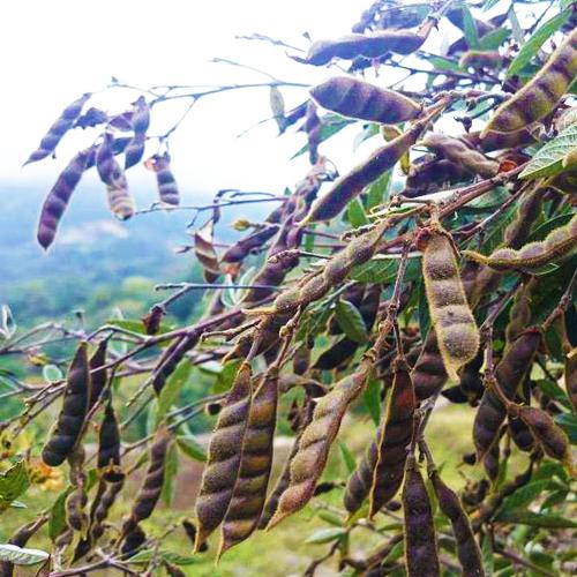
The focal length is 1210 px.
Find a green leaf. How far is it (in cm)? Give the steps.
Position in the image: (537, 42)
Endpoints: (507, 76), (567, 10)
Apparent span = √((567 - 507)² + (76 - 10)²) = 89 px
Actual span ≈ 3.6 cm
Depth = focal length · actual span / apparent span = 1210 · 3.6 / 89 = 48.9 cm
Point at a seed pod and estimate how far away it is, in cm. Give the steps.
Position in the image: (223, 456)
Endpoints: (197, 548), (246, 364)
Apparent span = √((246 - 197)² + (548 - 364)²) = 190 px
Actual span ≈ 6.5 cm
Depth = focal length · actual span / apparent span = 1210 · 6.5 / 190 = 41.4 cm
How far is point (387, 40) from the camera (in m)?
0.520
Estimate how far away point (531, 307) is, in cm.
48.8
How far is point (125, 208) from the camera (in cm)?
65.1
